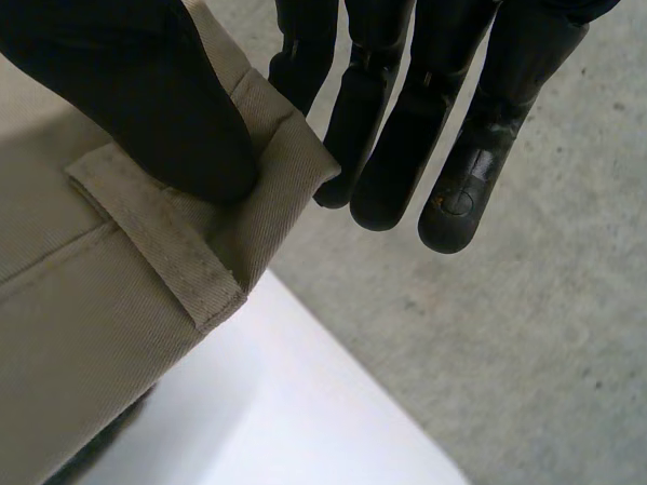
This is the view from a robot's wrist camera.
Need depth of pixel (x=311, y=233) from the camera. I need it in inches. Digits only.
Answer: 22.5
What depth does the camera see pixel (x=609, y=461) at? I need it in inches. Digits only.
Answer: 21.5
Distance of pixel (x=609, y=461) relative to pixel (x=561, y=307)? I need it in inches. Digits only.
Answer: 8.3
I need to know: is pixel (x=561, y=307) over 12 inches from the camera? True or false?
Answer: true
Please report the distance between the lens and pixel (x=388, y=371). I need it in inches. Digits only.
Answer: 22.7
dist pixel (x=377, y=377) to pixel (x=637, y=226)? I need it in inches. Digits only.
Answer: 14.5
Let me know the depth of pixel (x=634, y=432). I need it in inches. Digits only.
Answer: 21.1
